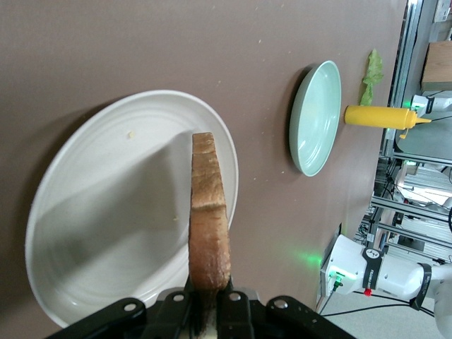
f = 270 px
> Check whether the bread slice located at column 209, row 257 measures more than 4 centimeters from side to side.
No
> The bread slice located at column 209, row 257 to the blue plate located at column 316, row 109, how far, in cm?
47.5 centimeters
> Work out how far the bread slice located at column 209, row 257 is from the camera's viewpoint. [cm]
11.7 centimeters
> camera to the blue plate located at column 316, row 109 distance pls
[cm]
52.9 centimeters
